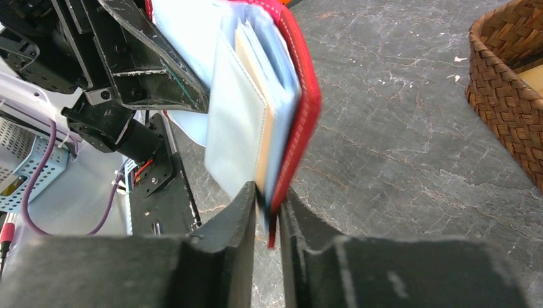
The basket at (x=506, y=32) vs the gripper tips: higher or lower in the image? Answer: Higher
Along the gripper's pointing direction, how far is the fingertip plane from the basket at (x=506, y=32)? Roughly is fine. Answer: 0.13 metres
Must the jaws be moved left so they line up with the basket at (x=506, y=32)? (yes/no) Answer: No
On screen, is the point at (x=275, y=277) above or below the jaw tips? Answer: Below
